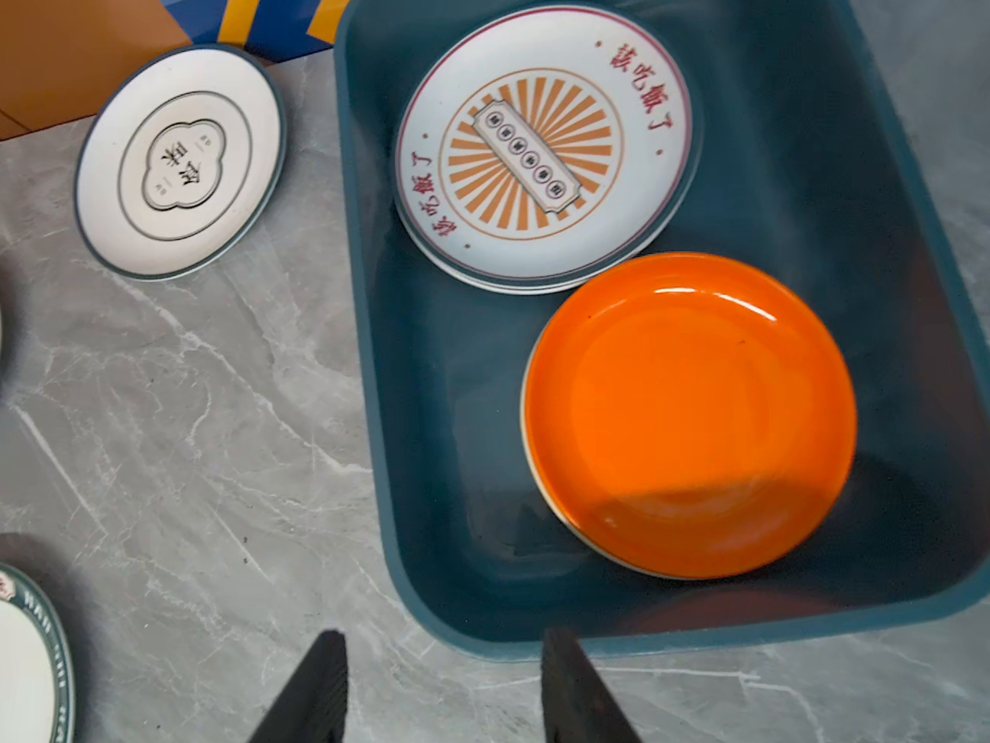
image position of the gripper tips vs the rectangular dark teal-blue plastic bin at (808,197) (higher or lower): lower
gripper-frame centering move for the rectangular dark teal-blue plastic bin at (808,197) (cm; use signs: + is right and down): 19.0, -4.1
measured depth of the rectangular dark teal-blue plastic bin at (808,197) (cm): 27.0
